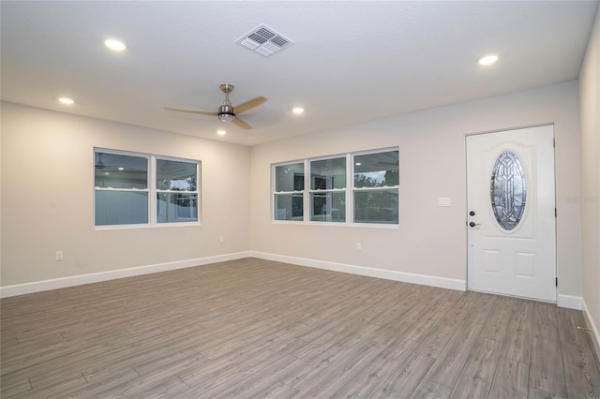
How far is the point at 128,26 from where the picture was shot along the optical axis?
2475 millimetres

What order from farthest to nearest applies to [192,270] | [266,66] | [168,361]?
1. [192,270]
2. [266,66]
3. [168,361]

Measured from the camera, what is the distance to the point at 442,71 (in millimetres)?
3344

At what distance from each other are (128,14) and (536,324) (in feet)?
15.7

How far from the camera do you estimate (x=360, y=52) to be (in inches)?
115

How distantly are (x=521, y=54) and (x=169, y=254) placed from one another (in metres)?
6.14

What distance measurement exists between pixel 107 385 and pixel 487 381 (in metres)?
2.70

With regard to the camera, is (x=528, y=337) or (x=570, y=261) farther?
(x=570, y=261)

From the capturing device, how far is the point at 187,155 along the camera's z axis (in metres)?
6.14

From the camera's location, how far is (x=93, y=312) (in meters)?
3.52

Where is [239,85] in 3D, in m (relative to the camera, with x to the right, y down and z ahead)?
(-0.75, -1.41, 3.65)

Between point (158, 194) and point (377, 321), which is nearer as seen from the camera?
point (377, 321)

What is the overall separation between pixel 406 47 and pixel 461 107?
6.70ft

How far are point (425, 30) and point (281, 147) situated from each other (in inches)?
173

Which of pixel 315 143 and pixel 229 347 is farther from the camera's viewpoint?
pixel 315 143

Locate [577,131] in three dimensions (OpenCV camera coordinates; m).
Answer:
(3.32, -0.81, 3.54)

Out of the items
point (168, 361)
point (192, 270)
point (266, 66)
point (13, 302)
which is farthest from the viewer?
point (192, 270)

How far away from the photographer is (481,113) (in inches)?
165

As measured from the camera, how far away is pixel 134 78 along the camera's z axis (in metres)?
3.45

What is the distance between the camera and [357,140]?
5.46 metres

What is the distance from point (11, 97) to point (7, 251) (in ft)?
7.00

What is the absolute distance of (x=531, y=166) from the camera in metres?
3.86

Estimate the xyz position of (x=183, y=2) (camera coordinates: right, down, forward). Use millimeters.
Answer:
(-867, -1466, 2197)
